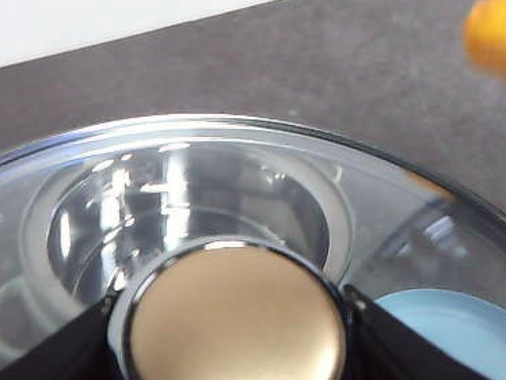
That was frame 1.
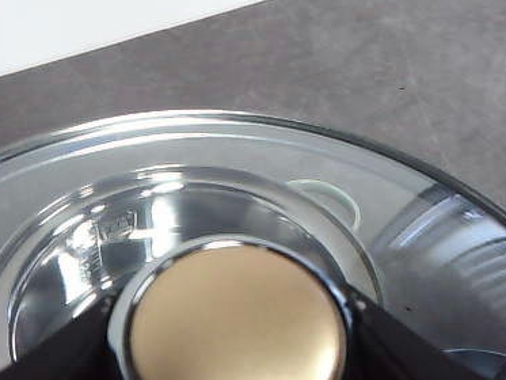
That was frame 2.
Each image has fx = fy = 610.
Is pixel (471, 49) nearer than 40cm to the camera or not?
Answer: Nope.
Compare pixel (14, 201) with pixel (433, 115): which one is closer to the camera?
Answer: pixel (14, 201)
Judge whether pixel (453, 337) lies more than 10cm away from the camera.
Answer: Yep.
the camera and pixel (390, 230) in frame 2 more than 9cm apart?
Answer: Yep.
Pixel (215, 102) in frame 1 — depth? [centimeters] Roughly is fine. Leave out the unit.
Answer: 79
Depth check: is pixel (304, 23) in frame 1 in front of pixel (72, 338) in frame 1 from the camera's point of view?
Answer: Nope.
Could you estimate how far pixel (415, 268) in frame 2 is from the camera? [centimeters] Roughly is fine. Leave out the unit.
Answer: 18
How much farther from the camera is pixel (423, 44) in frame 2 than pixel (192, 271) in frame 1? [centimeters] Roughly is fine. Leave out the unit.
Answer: 76
